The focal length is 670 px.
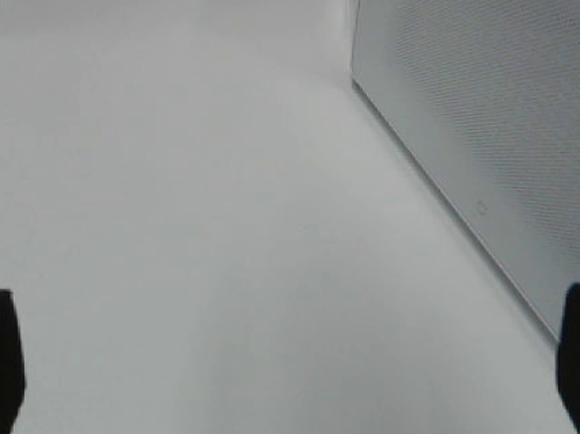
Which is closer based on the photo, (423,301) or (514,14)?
(514,14)

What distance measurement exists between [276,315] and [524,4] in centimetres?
21.7

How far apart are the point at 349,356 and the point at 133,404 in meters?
0.119

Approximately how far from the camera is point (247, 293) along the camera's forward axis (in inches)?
16.07

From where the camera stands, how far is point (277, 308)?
1.318ft

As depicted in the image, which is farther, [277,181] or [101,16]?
[101,16]

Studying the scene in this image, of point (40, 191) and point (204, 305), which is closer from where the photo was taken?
point (204, 305)

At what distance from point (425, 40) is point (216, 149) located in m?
0.166

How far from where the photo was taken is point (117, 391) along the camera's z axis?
1.220ft

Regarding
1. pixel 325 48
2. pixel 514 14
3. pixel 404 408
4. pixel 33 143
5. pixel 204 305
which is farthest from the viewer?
pixel 325 48

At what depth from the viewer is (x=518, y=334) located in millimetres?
392

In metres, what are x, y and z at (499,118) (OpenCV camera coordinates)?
(0.115, -0.054, 0.365)

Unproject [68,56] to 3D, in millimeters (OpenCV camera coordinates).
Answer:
(-181, -132, 542)

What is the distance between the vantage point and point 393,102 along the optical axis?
1.566 feet

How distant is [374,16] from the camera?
0.456 metres

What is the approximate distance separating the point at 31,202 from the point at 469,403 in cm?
30.0

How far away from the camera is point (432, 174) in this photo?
45.8 cm

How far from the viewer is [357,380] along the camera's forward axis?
37.5cm

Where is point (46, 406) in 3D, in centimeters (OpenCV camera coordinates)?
(-12.8, 9.9, 36.7)

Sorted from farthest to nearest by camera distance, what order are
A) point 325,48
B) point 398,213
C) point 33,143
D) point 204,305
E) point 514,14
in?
point 325,48 > point 33,143 > point 398,213 > point 204,305 > point 514,14

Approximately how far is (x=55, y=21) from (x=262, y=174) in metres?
0.253

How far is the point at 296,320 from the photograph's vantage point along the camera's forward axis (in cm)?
39.7

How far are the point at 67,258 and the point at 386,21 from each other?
0.849 ft
